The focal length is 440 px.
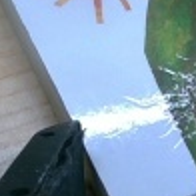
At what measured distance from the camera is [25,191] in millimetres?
68

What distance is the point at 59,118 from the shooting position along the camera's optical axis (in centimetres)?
10.8

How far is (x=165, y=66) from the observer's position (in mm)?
111

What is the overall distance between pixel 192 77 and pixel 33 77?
0.044 m

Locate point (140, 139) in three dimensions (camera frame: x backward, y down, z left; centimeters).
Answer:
(-9.8, 0.9, -1.0)

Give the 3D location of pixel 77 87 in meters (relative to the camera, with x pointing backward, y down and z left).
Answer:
(-0.104, -0.002, 0.005)

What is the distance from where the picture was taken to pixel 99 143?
9.7 cm

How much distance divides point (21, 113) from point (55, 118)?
16mm

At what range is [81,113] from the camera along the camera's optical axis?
0.101 m

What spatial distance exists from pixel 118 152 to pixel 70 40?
0.033 m

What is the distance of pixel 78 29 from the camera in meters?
0.116

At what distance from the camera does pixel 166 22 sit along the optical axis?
0.403 ft

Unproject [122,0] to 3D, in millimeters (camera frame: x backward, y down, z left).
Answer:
(-127, -28, -8)

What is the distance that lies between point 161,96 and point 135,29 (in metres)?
0.024

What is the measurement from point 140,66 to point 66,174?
0.041 m

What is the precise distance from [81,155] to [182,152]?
0.077 feet

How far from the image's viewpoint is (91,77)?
0.106 m

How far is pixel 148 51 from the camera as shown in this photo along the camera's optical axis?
0.115 m
